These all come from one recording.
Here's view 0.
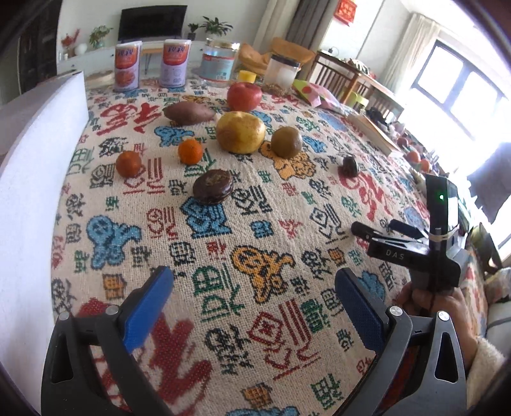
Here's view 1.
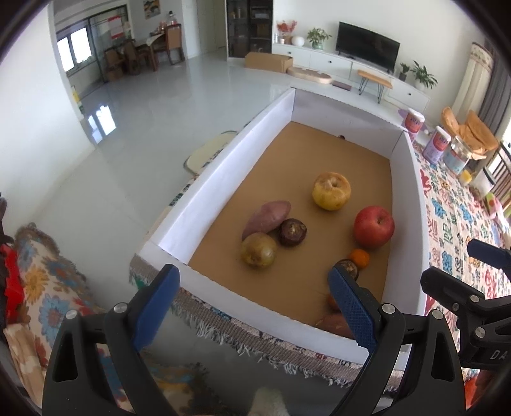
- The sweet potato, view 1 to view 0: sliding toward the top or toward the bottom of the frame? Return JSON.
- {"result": "toward the top"}
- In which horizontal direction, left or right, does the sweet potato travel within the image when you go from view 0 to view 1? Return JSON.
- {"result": "right"}
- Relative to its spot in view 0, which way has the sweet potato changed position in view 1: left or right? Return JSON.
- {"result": "right"}
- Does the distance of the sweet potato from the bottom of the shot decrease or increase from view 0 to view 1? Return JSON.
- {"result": "decrease"}
